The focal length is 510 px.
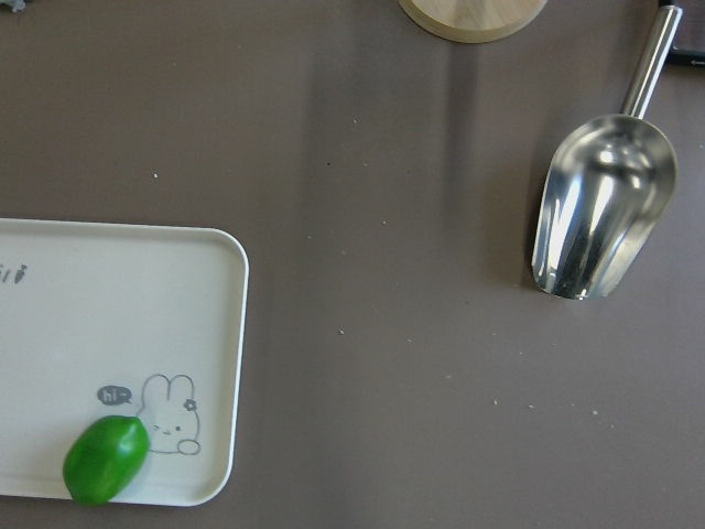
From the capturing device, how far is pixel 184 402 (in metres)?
0.416

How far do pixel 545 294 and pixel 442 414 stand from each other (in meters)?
0.132

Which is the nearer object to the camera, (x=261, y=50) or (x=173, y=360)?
(x=173, y=360)

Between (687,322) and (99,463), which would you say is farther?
(687,322)

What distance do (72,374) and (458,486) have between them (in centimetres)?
32.9

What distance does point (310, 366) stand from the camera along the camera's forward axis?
0.421 m

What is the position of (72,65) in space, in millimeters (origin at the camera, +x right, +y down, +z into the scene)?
(-252, -176, 453)

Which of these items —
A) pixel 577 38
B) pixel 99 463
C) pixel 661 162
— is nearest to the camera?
pixel 99 463

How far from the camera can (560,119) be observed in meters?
0.443

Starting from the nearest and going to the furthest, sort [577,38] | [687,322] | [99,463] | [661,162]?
[99,463] < [661,162] < [687,322] < [577,38]

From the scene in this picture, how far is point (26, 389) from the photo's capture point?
0.419 meters

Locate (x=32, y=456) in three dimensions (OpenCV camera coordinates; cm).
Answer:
(-26.1, 15.8, 41.2)

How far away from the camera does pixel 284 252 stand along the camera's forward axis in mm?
432

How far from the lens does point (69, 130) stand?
1.465ft

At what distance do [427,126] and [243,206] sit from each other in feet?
0.571

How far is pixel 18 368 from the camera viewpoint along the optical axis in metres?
0.421

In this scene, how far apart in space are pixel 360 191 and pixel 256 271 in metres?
0.113

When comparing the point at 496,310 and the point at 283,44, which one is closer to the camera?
the point at 496,310

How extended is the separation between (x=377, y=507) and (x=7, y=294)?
0.354 m

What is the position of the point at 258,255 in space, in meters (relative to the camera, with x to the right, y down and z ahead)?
(-0.081, -0.007, 0.432)

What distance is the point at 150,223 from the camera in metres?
0.436

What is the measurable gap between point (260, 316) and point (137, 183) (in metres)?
0.158

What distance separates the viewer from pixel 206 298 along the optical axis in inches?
16.79
